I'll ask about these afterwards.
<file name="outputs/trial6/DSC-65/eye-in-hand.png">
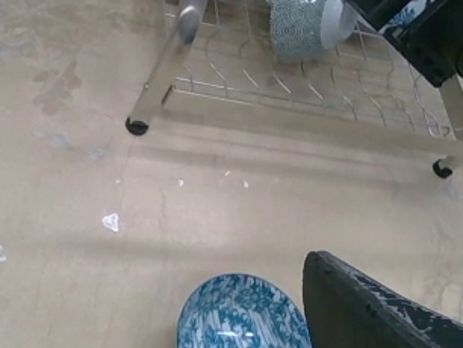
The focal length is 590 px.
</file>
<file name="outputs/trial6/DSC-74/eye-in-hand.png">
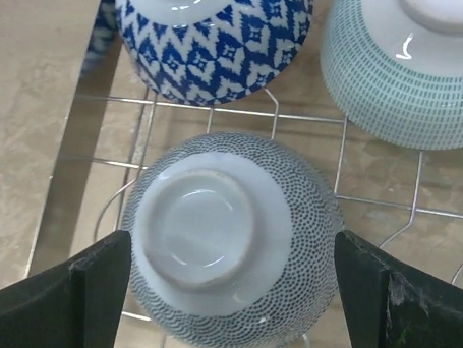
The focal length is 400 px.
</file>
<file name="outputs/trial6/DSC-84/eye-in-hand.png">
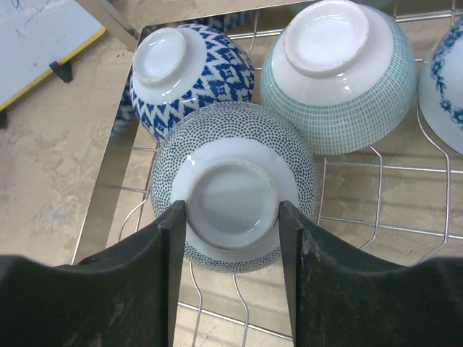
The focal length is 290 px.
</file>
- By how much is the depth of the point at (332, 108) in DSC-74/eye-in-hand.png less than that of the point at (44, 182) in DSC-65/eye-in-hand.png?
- 248 millimetres
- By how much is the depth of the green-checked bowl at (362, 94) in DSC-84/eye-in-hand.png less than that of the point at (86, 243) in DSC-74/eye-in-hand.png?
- 123 millimetres
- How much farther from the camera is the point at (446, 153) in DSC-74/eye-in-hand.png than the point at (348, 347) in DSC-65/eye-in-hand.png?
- 125 millimetres
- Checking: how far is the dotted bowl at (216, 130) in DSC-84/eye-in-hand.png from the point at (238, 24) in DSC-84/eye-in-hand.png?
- 160 millimetres
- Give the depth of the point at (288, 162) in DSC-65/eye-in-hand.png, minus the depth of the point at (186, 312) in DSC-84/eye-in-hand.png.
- 381 millimetres
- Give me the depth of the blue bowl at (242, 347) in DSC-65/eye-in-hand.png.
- 510 millimetres
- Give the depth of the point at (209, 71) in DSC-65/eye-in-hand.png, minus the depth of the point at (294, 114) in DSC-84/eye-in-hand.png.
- 473 millimetres
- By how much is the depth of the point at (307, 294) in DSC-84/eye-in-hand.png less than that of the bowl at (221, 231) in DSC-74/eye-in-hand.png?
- 72 millimetres
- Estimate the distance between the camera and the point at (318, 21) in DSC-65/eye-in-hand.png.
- 584 millimetres
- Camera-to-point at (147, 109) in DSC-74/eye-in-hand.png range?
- 303 millimetres
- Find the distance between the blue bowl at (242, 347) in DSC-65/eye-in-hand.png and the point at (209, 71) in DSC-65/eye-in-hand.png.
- 304 millimetres
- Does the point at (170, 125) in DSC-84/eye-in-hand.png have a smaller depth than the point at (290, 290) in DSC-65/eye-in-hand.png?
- yes
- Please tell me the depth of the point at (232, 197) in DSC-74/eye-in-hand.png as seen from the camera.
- 158 millimetres
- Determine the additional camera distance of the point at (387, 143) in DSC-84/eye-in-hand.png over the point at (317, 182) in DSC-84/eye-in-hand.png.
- 66 millimetres
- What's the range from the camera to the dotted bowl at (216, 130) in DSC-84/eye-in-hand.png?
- 158 millimetres
